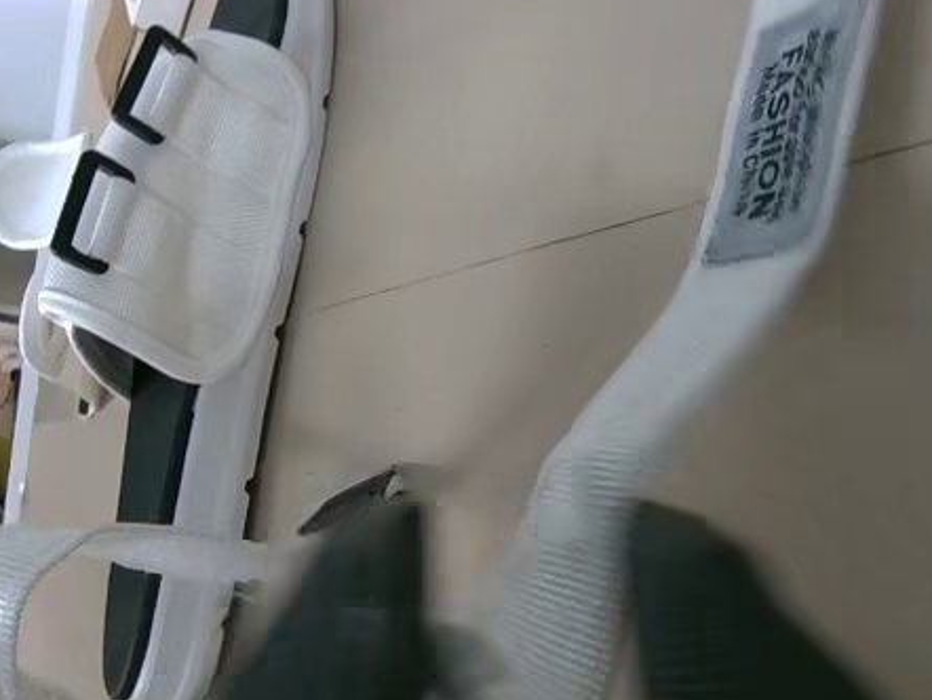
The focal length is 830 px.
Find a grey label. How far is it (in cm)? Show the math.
Position in the image: (781, 159)
Endpoints: (754, 258), (819, 0)
Size in pixels = sqrt((819 - 754)^2 + (258 - 0)^2) = 266 px
Real size ≈ 3.9 cm
Depth = focal length * real size / size in pixels = 830 * 3.9 / 266 = 12.2 cm
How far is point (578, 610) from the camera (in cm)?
9.1
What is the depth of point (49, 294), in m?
0.227
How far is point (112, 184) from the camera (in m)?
0.229
